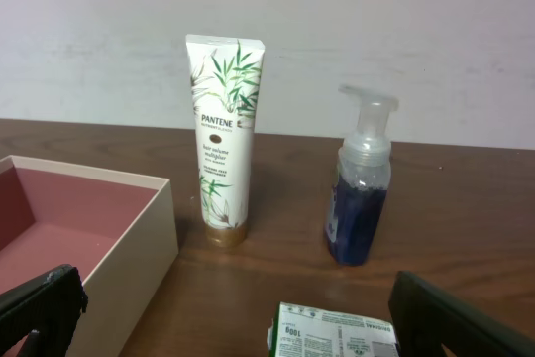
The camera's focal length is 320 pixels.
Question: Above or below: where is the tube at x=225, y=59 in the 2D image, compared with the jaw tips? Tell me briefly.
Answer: In the 2D image, the tube at x=225, y=59 is above the jaw tips.

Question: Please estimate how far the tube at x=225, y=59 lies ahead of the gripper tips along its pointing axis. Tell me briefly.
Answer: Roughly 0.213 metres ahead of the tips.

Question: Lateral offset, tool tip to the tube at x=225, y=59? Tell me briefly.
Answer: 0.007 metres left or so.

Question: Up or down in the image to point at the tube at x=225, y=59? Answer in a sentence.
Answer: The answer is up.

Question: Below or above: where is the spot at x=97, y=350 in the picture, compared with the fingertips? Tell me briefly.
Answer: The spot at x=97, y=350 appears below the fingertips in the picture.

